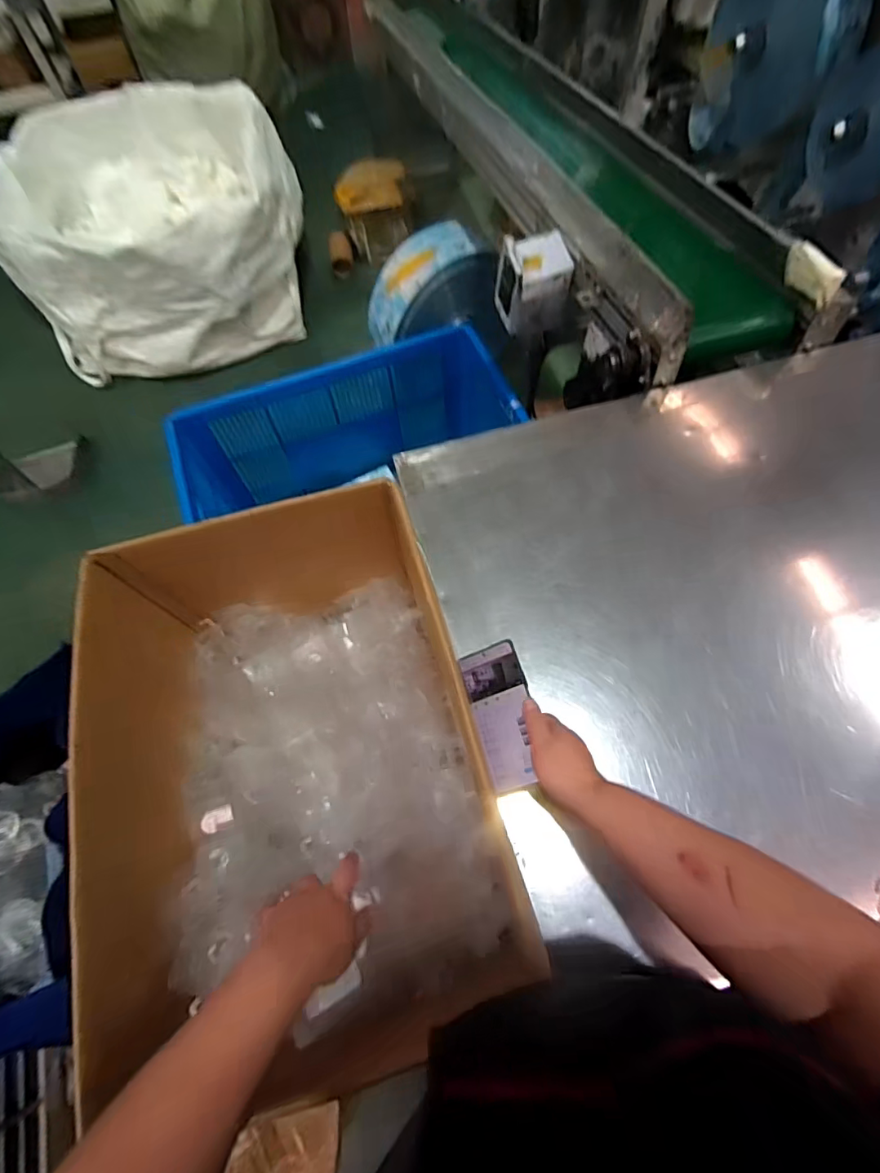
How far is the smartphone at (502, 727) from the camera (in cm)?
60.0
